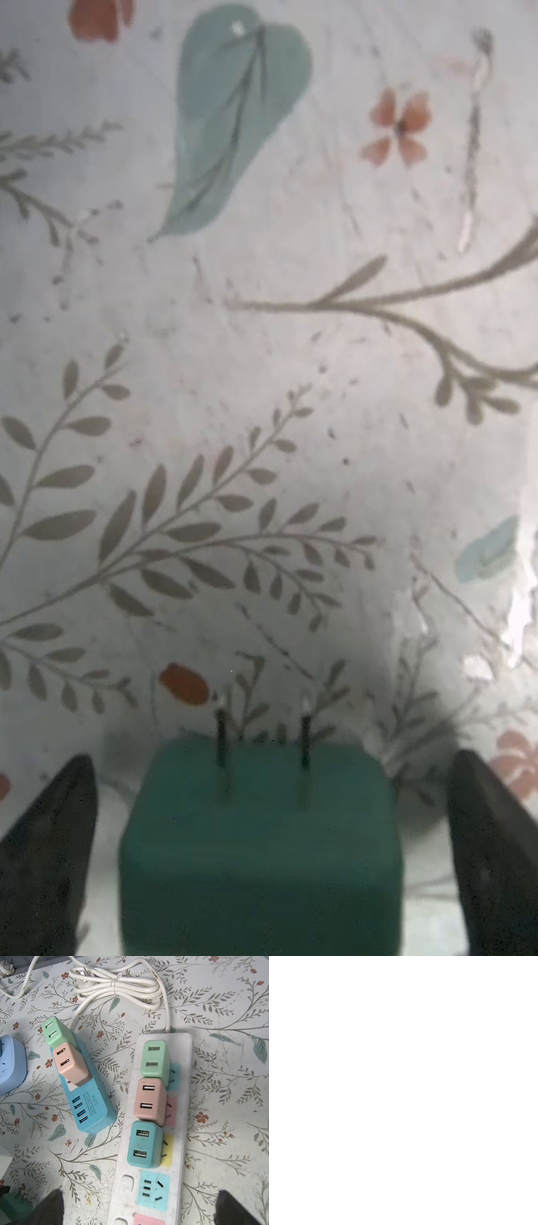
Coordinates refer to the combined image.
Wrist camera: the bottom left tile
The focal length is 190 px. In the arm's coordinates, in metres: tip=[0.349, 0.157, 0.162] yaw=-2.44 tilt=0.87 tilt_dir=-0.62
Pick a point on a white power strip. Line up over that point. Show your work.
White power strip: at (183, 1051)
Spot straight below the gripper: (169, 1183)
Offset right in the image ~ 0.028 m
Offset up in the image ~ 0.146 m
Image right, in the arm's axes = (cos(yaw), sin(yaw)) = (cos(-2.44), sin(-2.44)) = (-0.764, -0.645)
Image up, in the arm's axes = (-sin(yaw), cos(yaw)) = (0.645, -0.764)
Move = offset right * image right + offset up * image up = 0.028 * (-0.764, -0.645) + 0.146 * (0.645, -0.764) = (0.073, -0.130) m
Target = tip + move = (0.349, 0.157) + (0.073, -0.130) = (0.422, 0.027) m
Length of the move = sqrt(0.073**2 + (-0.130)**2) = 0.149 m
Lined up before moving (within 0.02 m)? 0.149 >= 0.02, so no
